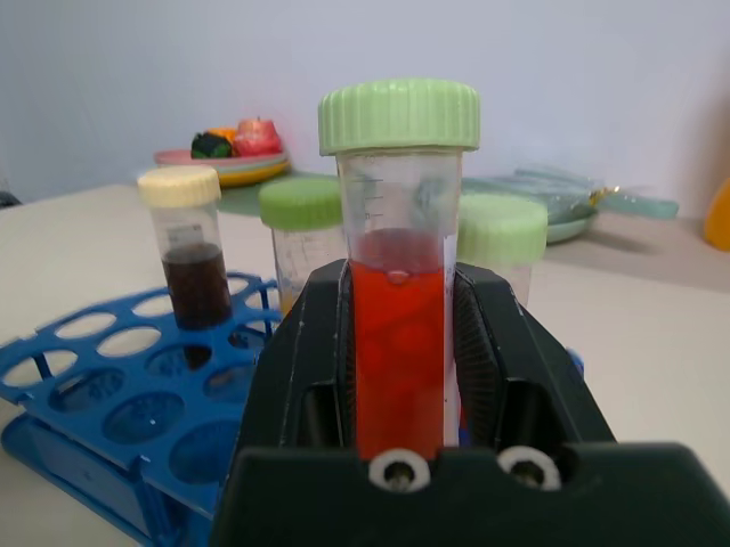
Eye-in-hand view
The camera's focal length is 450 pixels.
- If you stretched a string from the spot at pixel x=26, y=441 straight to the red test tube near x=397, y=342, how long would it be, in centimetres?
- Roughly 19.5 centimetres.
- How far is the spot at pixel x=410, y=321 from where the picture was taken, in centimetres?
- It's 9.3 centimetres away.
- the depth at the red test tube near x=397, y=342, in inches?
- Around 3.7 inches.
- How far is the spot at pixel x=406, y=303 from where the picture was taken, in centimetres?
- 9.2 centimetres from the camera.
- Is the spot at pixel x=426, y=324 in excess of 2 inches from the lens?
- yes
